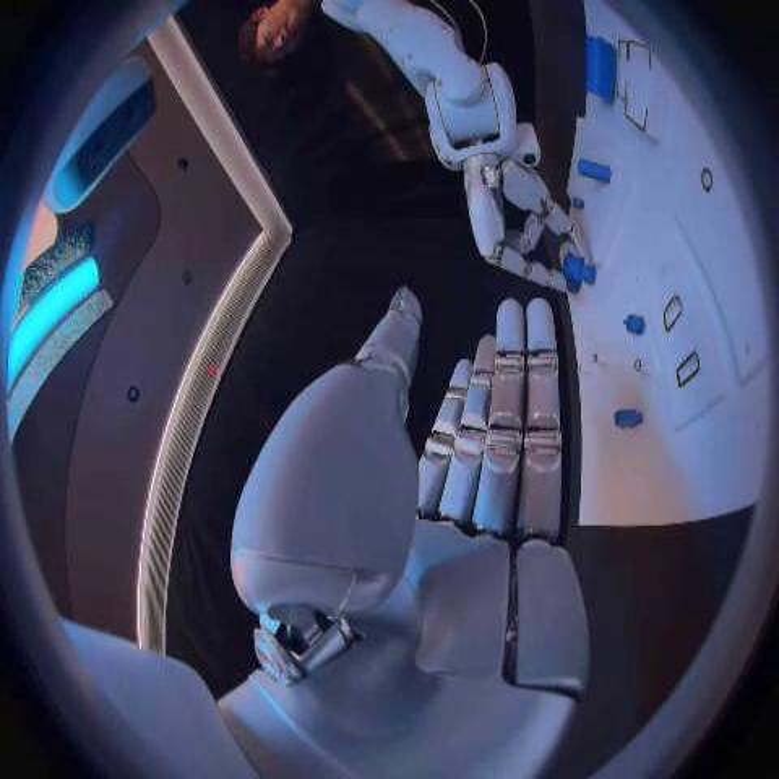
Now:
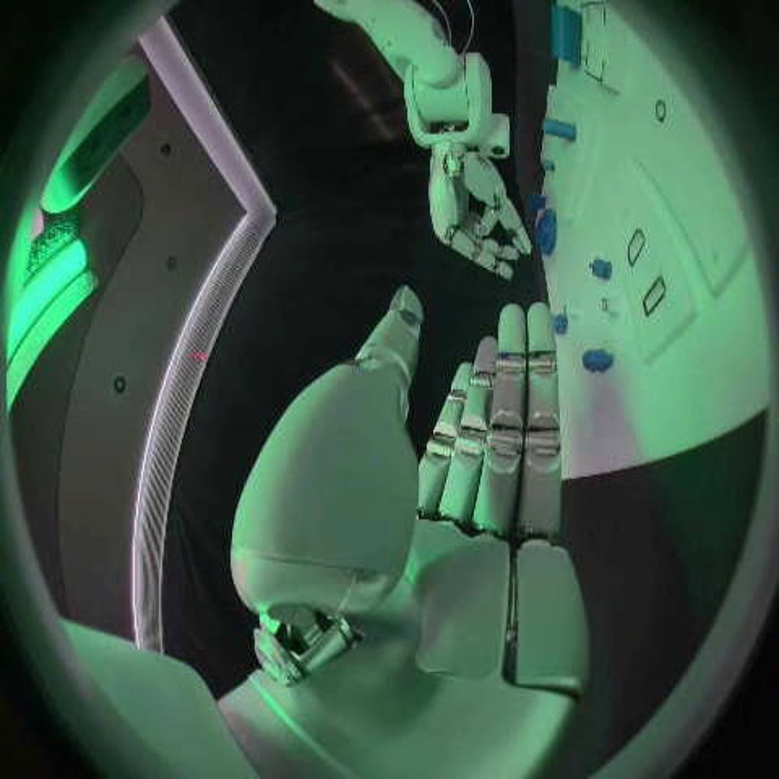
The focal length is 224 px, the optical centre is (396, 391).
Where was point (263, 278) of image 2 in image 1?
[278, 296]
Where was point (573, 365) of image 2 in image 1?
[602, 418]
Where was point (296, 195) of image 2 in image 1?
[311, 214]
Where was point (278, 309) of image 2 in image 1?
[293, 328]
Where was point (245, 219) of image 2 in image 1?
[261, 236]
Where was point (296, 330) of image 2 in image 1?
[311, 351]
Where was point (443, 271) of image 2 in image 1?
[460, 296]
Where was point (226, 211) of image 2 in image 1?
[242, 228]
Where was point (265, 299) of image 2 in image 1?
[280, 318]
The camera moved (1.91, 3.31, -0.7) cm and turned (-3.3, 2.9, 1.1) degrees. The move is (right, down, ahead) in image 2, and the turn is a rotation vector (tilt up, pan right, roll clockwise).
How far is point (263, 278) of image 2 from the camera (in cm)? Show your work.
Same point in image 1: (278, 296)
Lens distortion: too large to triangulate
Depth ≈ 123.7 cm
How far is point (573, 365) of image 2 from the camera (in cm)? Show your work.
Same point in image 1: (602, 418)
Lens distortion: too large to triangulate
Depth ≈ 23.2 cm
